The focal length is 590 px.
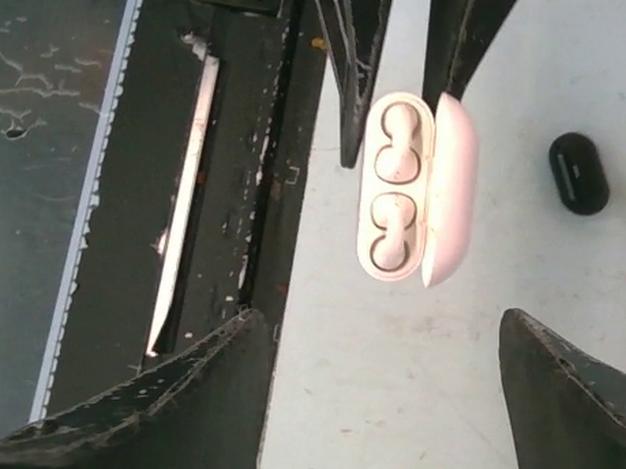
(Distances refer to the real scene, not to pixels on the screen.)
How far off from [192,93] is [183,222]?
10.3 centimetres

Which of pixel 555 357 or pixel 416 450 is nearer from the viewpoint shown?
pixel 555 357

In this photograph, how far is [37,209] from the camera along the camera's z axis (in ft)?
1.505

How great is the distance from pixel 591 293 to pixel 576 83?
6.90 inches

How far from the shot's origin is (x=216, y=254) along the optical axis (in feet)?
1.473

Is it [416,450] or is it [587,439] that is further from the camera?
[416,450]

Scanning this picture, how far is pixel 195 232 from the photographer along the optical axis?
1.496 ft

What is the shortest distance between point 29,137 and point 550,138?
1.325 feet

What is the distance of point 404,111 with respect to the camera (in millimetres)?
205

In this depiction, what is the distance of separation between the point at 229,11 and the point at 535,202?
0.947 ft

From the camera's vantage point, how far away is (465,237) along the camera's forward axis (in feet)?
0.635

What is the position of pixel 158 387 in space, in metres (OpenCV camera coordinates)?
(-0.024, 0.025, 0.097)

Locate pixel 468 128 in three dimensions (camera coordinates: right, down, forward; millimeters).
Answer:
(52, -36, 194)

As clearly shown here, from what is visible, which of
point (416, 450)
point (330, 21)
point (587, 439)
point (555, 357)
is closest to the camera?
point (587, 439)

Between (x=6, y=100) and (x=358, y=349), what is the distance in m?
0.327

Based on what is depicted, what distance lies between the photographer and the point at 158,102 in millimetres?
472

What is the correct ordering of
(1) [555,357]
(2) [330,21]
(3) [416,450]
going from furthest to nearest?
1. (3) [416,450]
2. (2) [330,21]
3. (1) [555,357]

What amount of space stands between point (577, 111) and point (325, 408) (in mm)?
311

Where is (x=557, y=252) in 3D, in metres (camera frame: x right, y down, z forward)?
(0.191, 0.014, 0.440)

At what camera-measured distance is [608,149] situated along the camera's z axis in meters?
0.456

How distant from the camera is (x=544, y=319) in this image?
0.430 metres

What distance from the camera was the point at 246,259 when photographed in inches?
17.63

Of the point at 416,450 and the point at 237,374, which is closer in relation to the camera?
the point at 237,374
